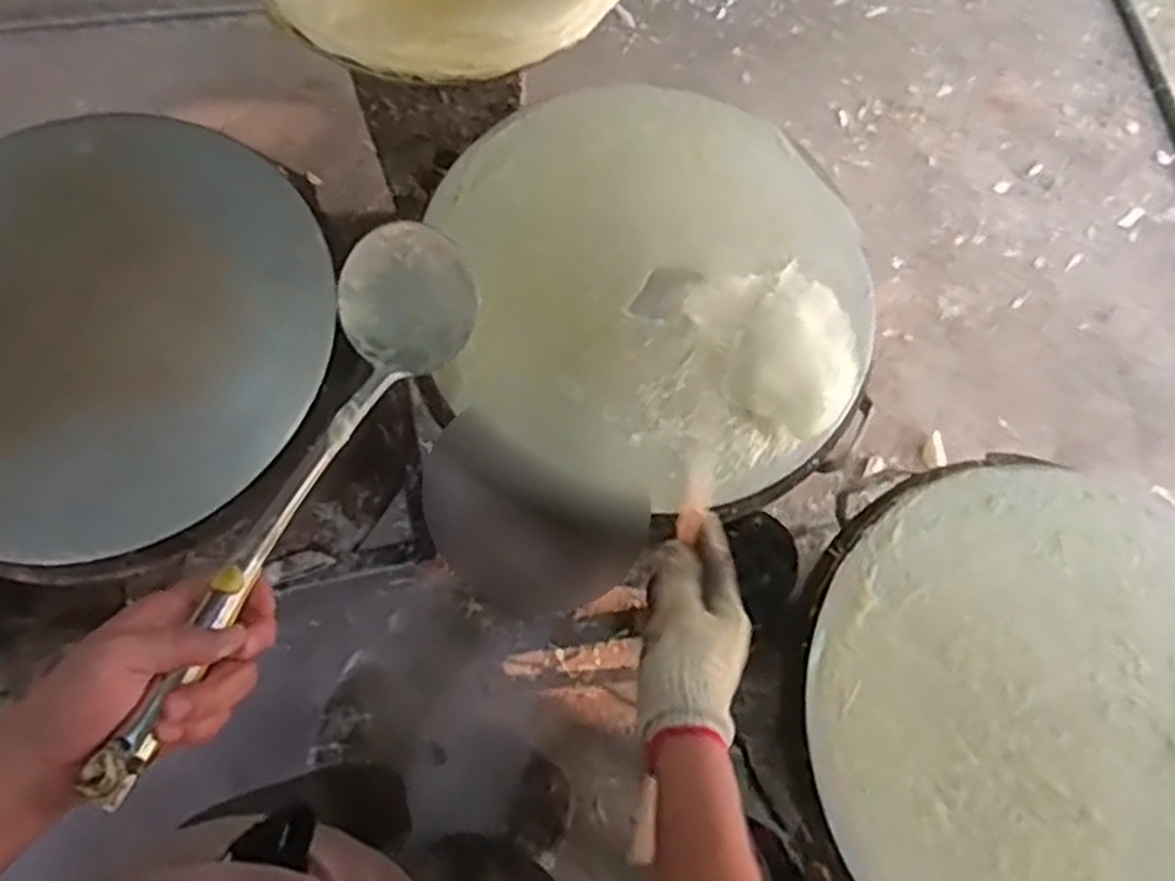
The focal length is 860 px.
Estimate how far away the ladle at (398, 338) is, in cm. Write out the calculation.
Edge pixels: (421, 222), (114, 810)
Actual size ≈ 37.2 cm
Size in pixels = sqrt((421 - 114)^2 + (810 - 222)^2) = 663 px
Depth = focal length * actual size / size in pixels = 860 * 37.2 / 663 = 48.3 cm
